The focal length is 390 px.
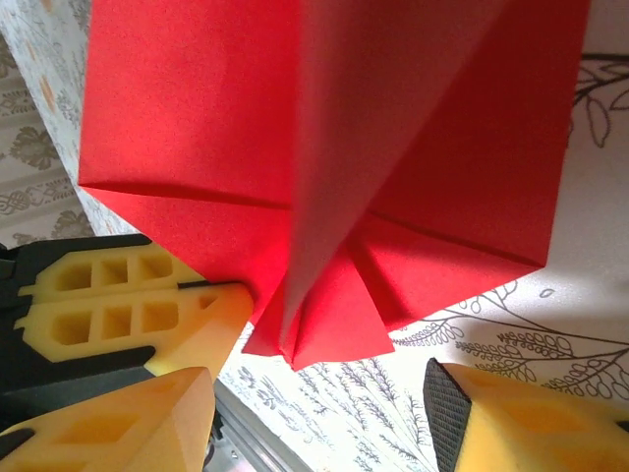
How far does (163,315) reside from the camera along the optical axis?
121mm

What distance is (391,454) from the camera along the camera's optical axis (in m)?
0.144

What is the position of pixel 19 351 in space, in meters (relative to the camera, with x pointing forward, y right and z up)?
(0.101, -0.080, -0.031)

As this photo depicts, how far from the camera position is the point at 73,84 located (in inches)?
12.21

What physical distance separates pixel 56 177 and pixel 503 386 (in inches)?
29.18

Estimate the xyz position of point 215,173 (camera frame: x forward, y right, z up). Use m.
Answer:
(0.085, -0.022, 0.014)

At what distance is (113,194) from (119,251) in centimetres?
4.7

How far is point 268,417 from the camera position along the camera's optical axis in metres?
0.257

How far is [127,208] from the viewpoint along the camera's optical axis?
0.092 m

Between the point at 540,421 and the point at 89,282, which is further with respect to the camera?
the point at 89,282

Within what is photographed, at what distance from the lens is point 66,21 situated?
25.0 cm

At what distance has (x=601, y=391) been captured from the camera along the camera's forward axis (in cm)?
7.1

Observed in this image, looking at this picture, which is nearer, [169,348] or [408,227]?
[408,227]

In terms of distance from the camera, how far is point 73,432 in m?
0.063

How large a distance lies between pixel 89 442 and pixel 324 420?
0.140m

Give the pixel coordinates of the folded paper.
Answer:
[324,147]

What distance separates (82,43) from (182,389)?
0.259 m

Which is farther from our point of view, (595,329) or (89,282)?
(89,282)
